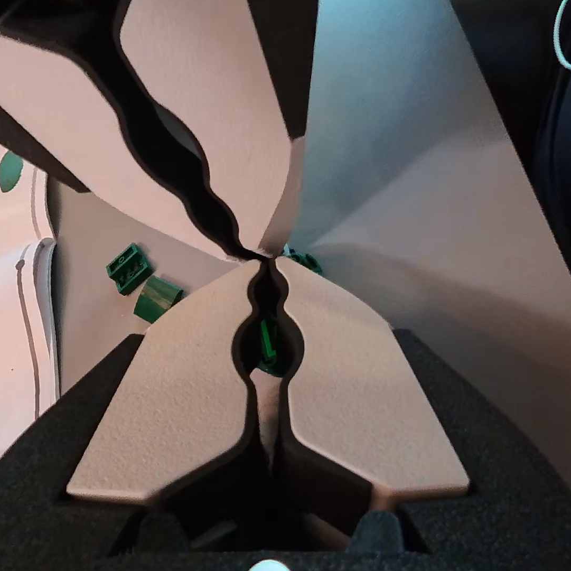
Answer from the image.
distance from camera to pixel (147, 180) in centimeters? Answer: 10.8 cm
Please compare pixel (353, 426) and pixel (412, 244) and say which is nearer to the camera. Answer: pixel (353, 426)
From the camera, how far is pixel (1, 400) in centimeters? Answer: 17.3 cm
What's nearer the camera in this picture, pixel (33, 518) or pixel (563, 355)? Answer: pixel (33, 518)
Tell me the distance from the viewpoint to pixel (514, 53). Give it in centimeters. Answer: 27.3 cm
